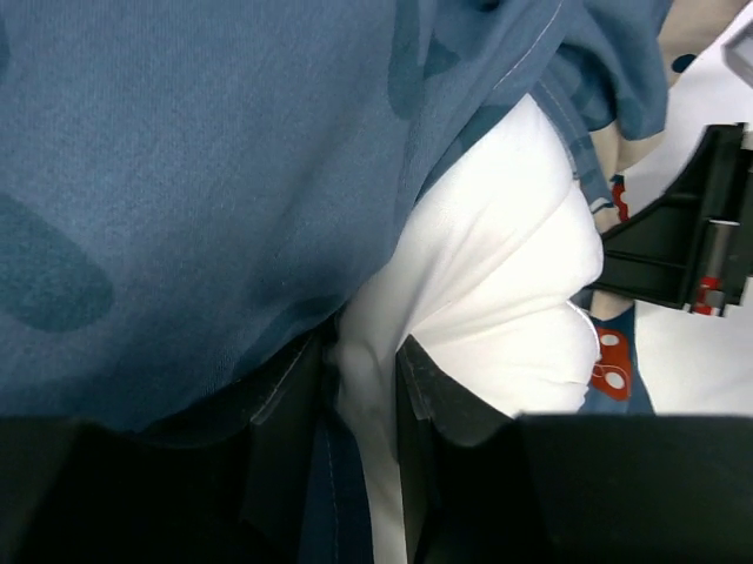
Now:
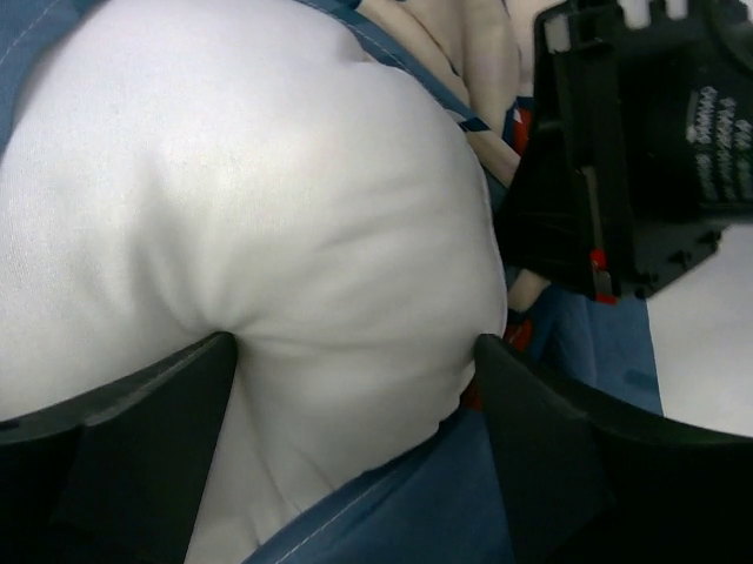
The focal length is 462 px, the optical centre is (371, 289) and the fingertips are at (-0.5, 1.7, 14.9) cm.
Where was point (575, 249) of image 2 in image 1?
[680, 277]
